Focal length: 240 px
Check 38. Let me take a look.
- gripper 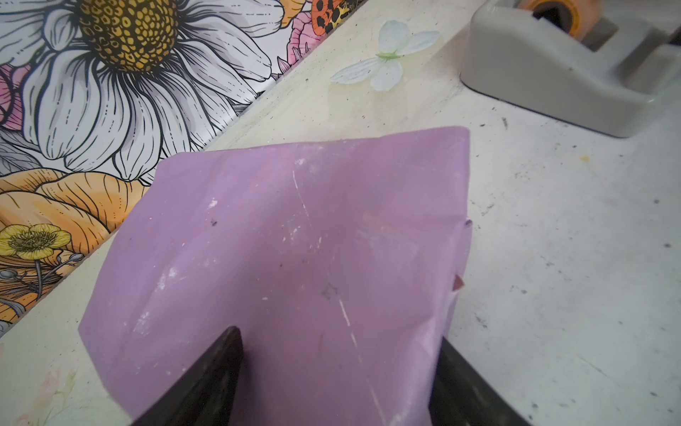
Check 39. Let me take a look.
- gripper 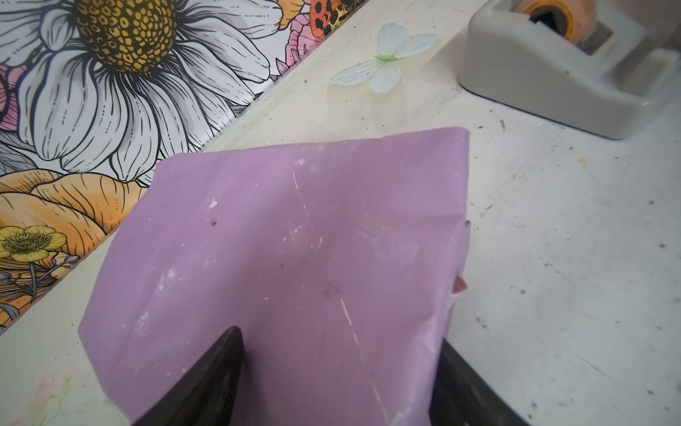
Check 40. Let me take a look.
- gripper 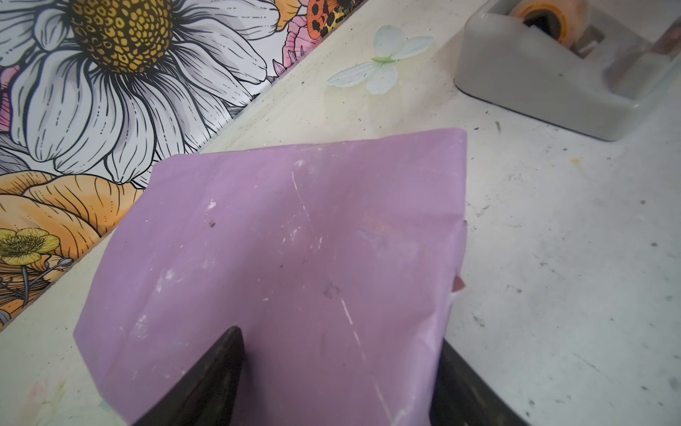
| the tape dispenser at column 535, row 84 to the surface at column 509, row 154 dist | 44 mm. |
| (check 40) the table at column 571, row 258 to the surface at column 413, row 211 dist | 116 mm. |
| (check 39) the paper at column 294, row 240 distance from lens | 108 mm. |
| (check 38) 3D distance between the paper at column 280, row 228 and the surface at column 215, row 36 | 298 mm. |
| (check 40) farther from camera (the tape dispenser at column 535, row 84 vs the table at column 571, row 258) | The tape dispenser. |
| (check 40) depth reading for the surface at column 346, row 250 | 92 mm. |
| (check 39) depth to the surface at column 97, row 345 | 124 mm. |
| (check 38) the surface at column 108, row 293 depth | 140 mm. |
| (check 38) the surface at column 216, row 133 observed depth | 360 mm. |
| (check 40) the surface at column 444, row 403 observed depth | 73 mm. |
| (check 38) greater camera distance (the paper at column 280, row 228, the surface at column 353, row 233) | The paper at column 280, row 228. |
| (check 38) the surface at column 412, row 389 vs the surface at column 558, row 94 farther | The surface at column 558, row 94. |
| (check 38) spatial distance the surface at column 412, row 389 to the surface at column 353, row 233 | 49 mm. |
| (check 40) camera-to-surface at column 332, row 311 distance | 84 mm. |
